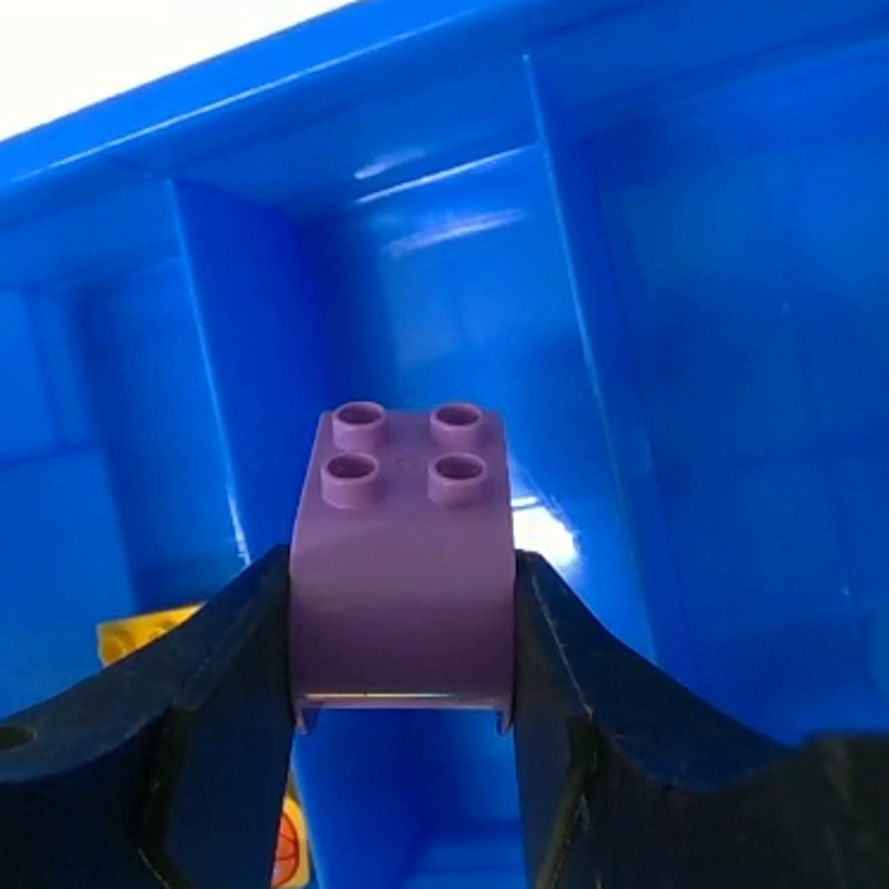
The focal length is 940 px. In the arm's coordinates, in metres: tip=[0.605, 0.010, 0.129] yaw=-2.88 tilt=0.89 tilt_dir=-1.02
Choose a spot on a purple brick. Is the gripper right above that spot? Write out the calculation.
Purple brick: pixel (402, 566)
Spot straight below the gripper: (404, 571)
Error right in the picture ≈ 0.007 m
Error up in the picture ≈ 0.003 m
Picture right, in the arm's axes = (cos(yaw), sin(yaw)) = (cos(-2.88), sin(-2.88)) = (-0.966, -0.259)
Picture up, in the arm's axes = (-sin(yaw), cos(yaw)) = (0.259, -0.966)
Move = error right × picture right + error up × picture up = 0.007 × (-0.966, -0.259) + 0.003 × (0.259, -0.966) = (-0.006, -0.005) m
Goal = tip + move = (0.605, 0.010) + (-0.006, -0.005) = (0.599, 0.005) m
Length of the move = √((-0.006)² + (-0.005)²) = 0.008 m
Lined up (within 0.02 m)? 0.008 < 0.02, so yes
